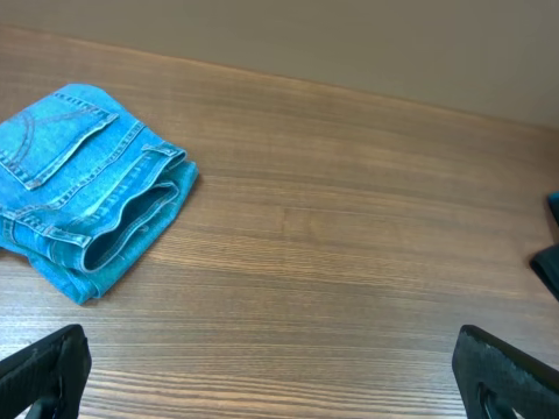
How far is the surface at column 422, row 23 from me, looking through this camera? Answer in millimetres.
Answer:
585 millimetres
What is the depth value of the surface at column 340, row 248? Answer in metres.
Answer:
0.506 metres
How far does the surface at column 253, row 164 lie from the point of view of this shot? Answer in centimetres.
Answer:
54.8 centimetres
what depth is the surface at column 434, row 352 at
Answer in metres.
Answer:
0.459 metres
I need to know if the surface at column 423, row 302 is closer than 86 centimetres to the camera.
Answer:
yes
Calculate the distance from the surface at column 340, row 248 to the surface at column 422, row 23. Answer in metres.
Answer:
0.376 metres
